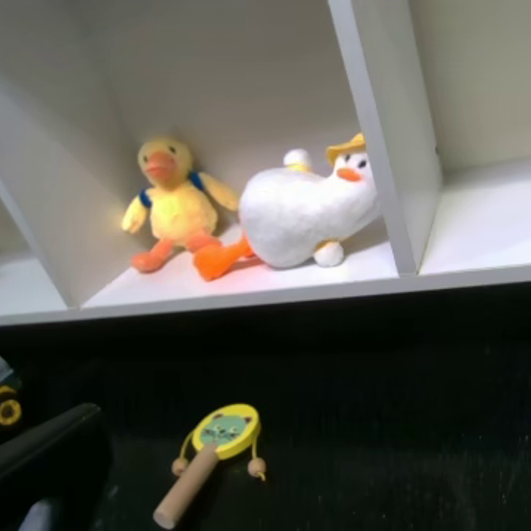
1. If I pad the canvas so the yellow duck plush near [176, 205] ends up centred, which side needs the extra padding, left or right?
A. left B. right
A. left
2. If this photo were mirrored horizontally, on which side of the gripper would the yellow duck plush near [176, 205] appear, right or left?
A. right B. left
A. right
